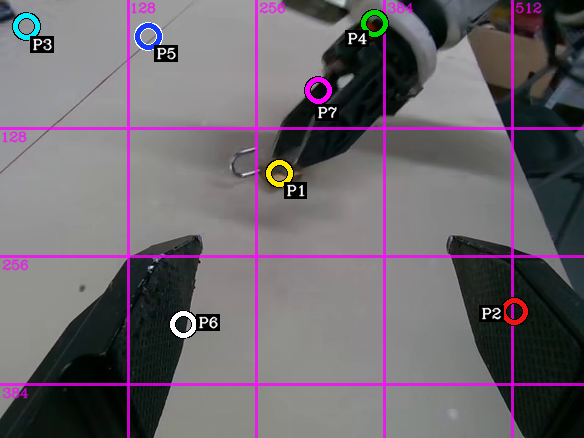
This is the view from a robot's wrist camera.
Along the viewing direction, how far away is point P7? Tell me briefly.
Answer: About 8.8 inches.
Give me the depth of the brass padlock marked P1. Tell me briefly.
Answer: 9.8 inches from the camera.
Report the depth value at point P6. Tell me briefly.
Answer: It's 3.4 inches away.
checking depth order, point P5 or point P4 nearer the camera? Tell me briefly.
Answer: The nearer one is point P4.
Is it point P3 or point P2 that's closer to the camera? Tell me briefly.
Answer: Should be point P2.
